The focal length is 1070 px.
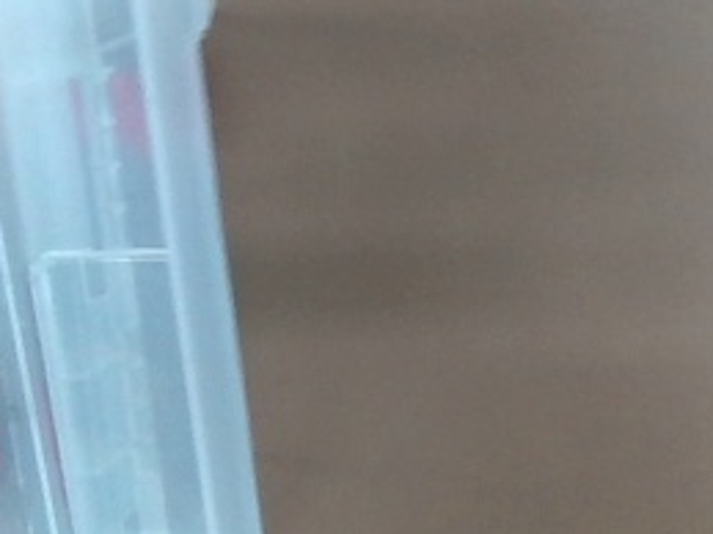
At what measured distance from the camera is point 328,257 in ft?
1.467

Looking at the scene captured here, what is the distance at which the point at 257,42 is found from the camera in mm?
427

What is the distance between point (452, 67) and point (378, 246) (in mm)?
79

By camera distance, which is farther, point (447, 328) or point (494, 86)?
point (447, 328)

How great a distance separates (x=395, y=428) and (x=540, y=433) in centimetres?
6.2

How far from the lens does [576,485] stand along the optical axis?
0.454 metres

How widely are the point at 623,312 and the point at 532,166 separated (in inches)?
2.81

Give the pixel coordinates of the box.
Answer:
(183, 108)

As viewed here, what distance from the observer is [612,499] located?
45.3 centimetres

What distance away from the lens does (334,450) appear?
0.472 meters

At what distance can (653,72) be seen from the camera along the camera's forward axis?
0.398m

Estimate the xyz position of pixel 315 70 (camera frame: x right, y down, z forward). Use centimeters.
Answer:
(-1.5, -7.7, 42.5)

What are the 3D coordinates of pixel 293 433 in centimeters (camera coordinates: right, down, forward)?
(-2.5, 7.1, 47.4)

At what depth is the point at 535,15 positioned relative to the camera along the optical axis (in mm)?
401

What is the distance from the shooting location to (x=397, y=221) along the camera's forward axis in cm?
43.6

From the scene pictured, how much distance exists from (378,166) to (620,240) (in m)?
0.102
